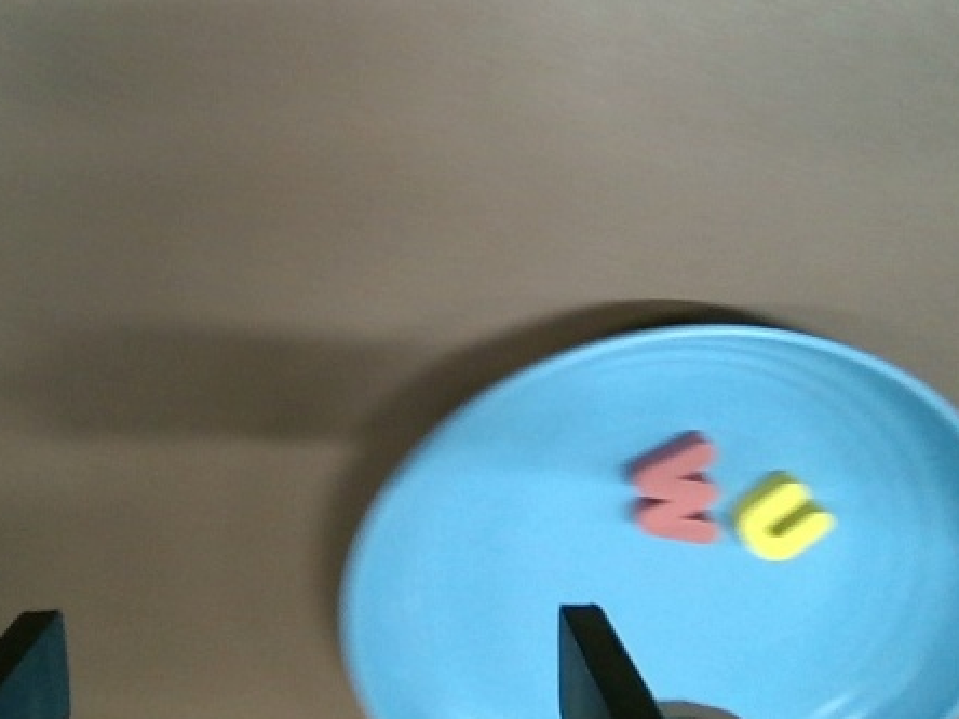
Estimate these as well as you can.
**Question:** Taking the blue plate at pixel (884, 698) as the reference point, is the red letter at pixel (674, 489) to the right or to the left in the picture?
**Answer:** left

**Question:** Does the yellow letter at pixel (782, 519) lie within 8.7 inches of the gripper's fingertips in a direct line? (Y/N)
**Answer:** Y

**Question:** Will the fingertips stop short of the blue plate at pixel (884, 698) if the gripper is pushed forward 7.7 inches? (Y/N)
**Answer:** N

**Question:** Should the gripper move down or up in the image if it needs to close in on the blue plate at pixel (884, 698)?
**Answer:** down

